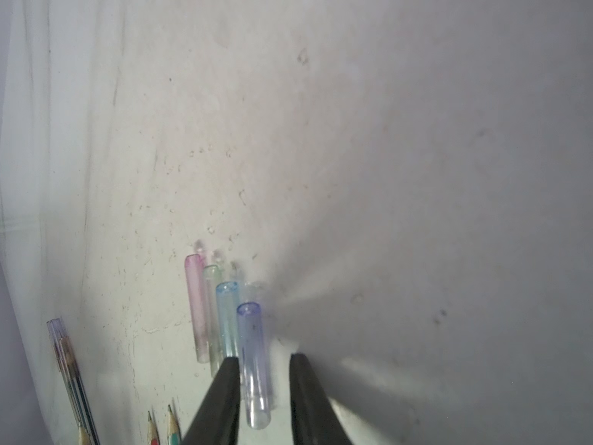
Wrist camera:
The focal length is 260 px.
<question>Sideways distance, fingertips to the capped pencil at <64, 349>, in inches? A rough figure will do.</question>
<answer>Seen from the wrist camera, the capped pencil at <64, 349> is offset from the fingertips by 10 in to the left.</answer>
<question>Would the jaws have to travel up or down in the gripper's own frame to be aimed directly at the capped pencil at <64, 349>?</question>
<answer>In the gripper frame, pointing straight at the capped pencil at <64, 349> requires the gripper to move down.</answer>
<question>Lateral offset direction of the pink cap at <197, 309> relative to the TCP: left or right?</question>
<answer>Measured against the claw, the pink cap at <197, 309> lies left.</answer>
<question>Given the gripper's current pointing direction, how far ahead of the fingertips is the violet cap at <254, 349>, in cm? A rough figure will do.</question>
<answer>Measured along the approach axis, the fingertips are short of the violet cap at <254, 349> by 1 cm.</answer>
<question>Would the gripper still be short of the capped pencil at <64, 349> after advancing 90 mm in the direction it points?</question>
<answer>yep</answer>
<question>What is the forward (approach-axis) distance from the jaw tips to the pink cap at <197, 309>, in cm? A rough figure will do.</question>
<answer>In the gripper's forward direction, the gap from the tips to the pink cap at <197, 309> measures 3 cm.</answer>
